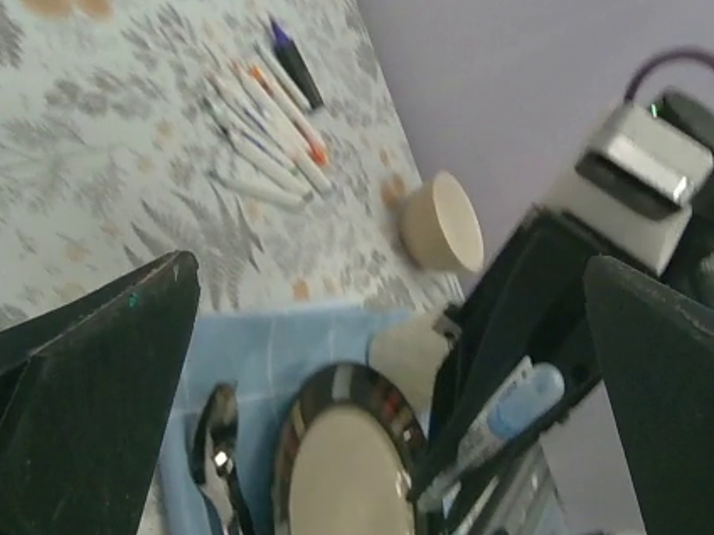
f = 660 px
fingers to the spoon forward along the tool axis = 40mm
side offset from the gripper to the spoon = Left by 106mm
